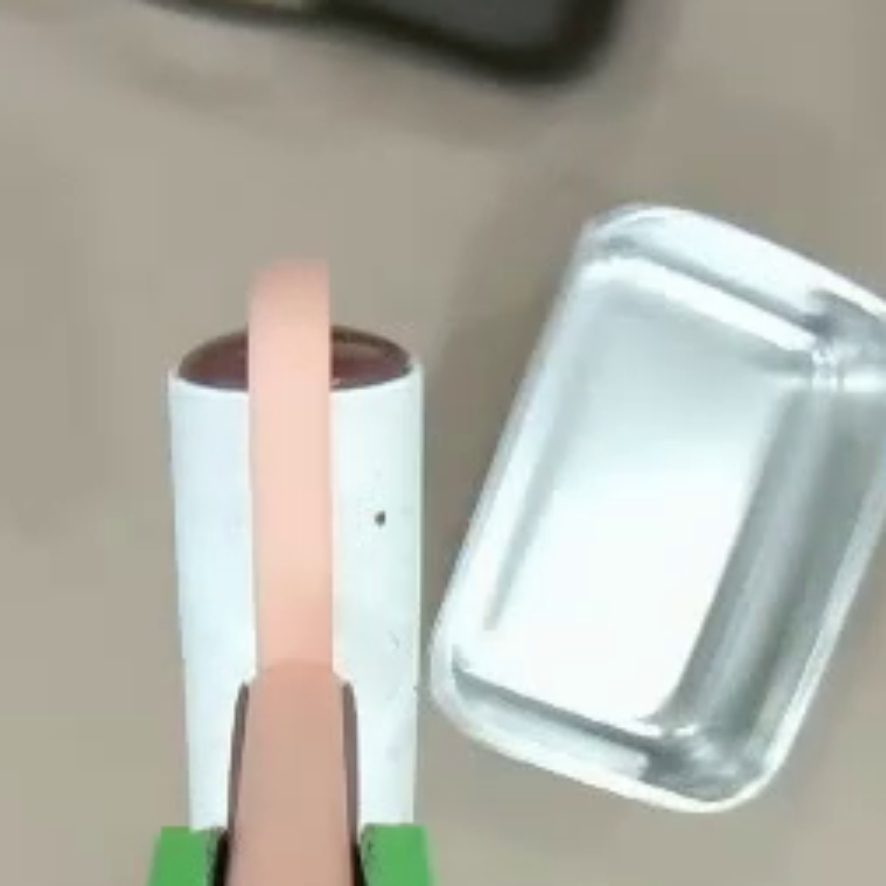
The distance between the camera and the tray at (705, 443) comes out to 44.8 cm.
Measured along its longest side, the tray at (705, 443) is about 18.8 cm.
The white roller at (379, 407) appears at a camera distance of 18.9 cm.
